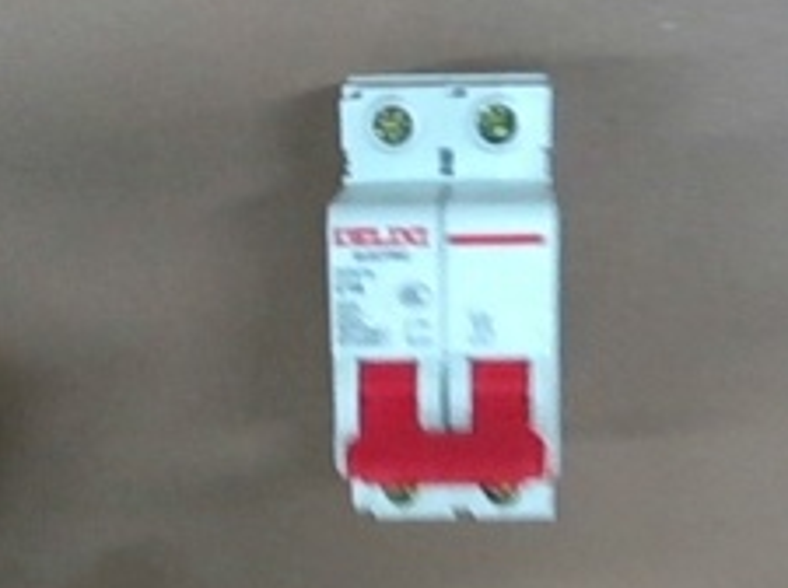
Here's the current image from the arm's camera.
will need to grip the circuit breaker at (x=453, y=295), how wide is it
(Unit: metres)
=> ~0.036 metres.
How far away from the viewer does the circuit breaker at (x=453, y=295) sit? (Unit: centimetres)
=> ~21.3 centimetres.
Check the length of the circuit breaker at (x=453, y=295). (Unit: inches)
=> ~3.1 inches.
